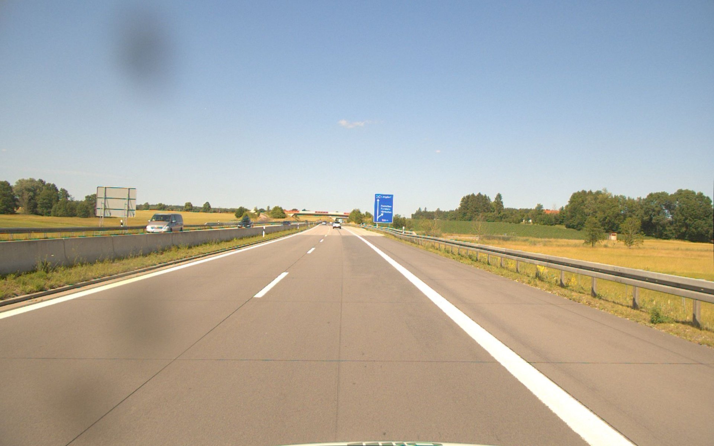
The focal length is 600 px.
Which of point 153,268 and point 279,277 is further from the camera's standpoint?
point 153,268

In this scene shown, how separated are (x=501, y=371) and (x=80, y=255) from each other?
14.7 meters

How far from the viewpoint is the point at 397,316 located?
9.83 m

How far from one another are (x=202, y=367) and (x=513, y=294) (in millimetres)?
8464

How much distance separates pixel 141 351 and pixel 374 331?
3.12 metres

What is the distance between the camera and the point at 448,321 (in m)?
9.51

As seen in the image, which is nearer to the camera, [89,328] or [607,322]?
[89,328]

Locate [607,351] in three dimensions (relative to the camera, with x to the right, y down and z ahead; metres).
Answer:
(2.96, 1.53, 7.29)

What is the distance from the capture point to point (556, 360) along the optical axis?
22.4 feet

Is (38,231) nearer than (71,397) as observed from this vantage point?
No

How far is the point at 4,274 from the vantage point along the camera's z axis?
13097mm

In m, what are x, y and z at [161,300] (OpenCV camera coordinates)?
(-3.83, 1.48, 11.45)

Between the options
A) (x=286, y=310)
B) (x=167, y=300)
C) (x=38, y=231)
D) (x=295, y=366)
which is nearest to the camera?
(x=295, y=366)

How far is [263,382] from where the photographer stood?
5.78 m

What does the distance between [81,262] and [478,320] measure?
40.6 ft

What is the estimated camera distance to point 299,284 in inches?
581

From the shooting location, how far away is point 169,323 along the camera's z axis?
29.6ft

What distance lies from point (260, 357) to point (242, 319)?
8.93 ft

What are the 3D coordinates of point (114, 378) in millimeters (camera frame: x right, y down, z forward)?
(-2427, 1482, 5868)

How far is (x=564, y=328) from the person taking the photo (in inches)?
348

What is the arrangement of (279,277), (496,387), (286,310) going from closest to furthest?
(496,387), (286,310), (279,277)

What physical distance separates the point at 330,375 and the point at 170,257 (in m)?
18.0

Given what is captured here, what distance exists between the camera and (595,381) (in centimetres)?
585
